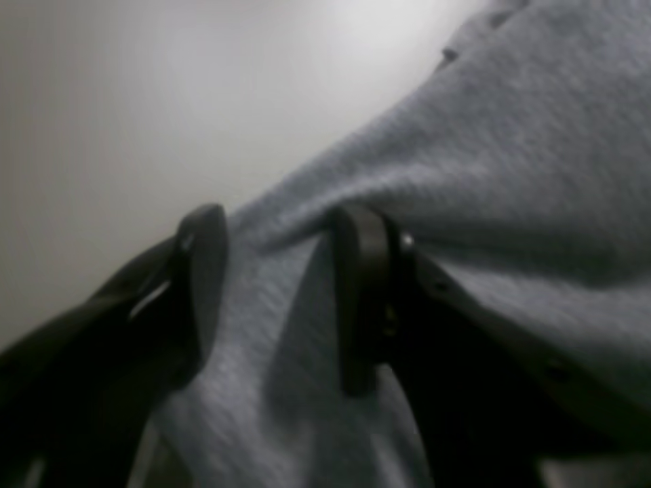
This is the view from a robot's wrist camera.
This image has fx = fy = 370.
**Question:** Guess how far the spot at pixel (338, 127) is from the lens. Use centimetres. Digits only.
**Answer:** 11.2

**Question:** need distance the spot at pixel (372, 272) to the spot at pixel (13, 258)
Use centimetres. Digits only.
**Answer:** 9.6

**Question:** is the camera less than 4.7 centimetres away from the spot at pixel (372, 272)
True or false?
**Answer:** False

**Question:** Taking the spot at pixel (435, 286) as the reference, how far behind it is the spot at pixel (210, 185) in depth? Use centimetres. Digits only.
**Answer:** 2.3

**Question:** Depth to the spot at pixel (13, 258), please. Use centimetres. Digits only.
**Answer:** 9.2

**Question:** The spot at pixel (344, 56) — depth? Use centimetres. Digits only.
**Answer:** 11.6

